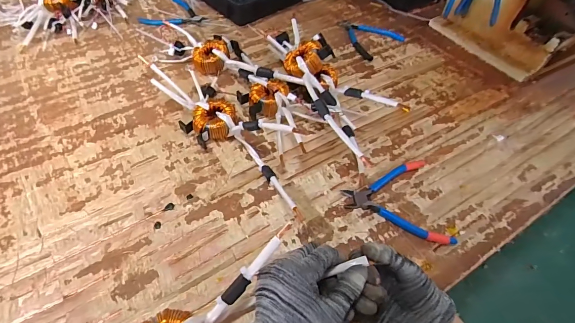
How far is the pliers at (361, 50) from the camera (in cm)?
73.9
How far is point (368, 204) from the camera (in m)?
0.454
